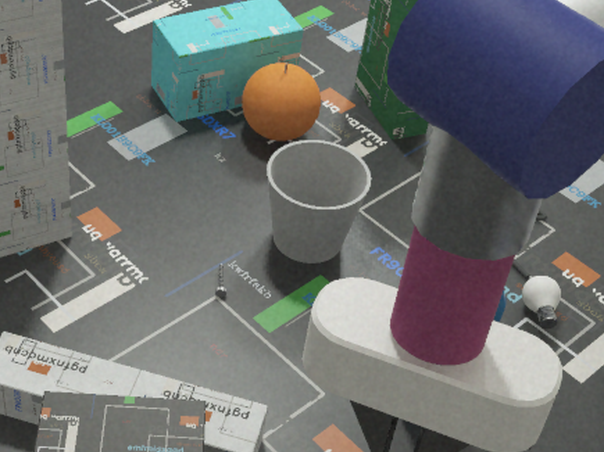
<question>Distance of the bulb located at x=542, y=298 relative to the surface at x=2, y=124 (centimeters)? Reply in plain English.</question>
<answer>They're about 45.2 cm apart.</answer>
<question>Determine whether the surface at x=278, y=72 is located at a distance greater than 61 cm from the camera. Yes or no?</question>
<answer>yes</answer>
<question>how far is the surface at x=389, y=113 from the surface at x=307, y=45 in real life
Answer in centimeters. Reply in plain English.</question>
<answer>Somewhere around 15.8 cm.</answer>
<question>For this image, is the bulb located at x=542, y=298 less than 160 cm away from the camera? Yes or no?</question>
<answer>yes</answer>
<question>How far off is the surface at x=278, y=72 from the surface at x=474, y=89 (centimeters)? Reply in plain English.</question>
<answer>The distance is about 61.7 cm.</answer>
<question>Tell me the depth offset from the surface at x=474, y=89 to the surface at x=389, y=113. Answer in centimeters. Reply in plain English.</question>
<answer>Approximately 65.4 cm.</answer>
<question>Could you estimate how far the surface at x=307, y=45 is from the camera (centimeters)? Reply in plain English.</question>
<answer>About 114.8 cm.</answer>
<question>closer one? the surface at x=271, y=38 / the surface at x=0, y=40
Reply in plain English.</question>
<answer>The nearer one is the surface at x=0, y=40.</answer>
